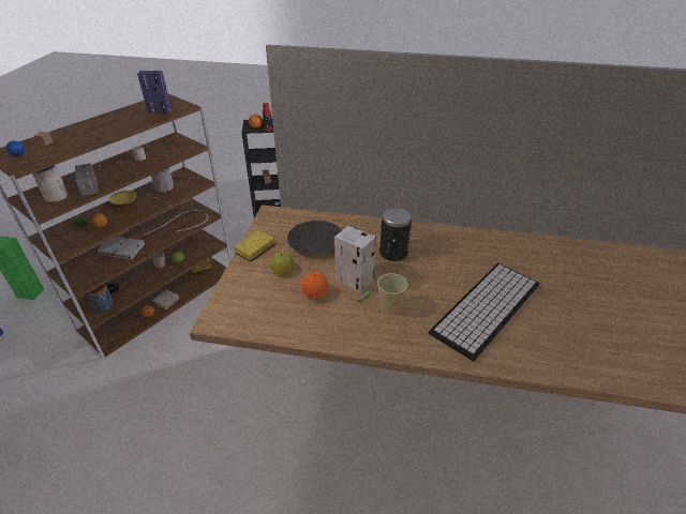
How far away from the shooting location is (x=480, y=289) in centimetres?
129.2

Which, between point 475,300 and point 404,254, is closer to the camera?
point 475,300

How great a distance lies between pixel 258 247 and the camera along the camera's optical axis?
140.8 cm

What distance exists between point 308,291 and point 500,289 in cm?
52.4

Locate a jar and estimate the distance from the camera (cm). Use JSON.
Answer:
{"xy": [394, 235], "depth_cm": 133.8}

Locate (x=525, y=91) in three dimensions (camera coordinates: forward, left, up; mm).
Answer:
(1465, -568, 515)

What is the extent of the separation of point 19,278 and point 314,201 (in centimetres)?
172.0

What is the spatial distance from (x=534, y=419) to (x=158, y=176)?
2018mm

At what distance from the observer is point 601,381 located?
3.544ft

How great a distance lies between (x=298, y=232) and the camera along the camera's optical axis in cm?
149.3

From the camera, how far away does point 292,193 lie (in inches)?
73.35

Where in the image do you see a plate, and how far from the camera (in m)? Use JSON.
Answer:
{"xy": [313, 237], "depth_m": 1.490}

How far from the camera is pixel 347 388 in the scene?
2140mm

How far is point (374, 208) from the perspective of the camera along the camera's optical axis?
183.8 cm

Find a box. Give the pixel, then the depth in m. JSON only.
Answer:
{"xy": [354, 258], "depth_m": 1.239}

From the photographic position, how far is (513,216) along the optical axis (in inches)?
68.95

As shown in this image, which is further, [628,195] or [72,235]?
[72,235]

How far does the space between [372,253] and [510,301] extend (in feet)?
1.278

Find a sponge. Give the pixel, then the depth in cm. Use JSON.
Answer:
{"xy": [254, 245], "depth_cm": 141.6}

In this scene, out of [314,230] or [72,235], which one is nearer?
[314,230]

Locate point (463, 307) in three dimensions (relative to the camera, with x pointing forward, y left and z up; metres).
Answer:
(1.236, -0.316, -0.134)
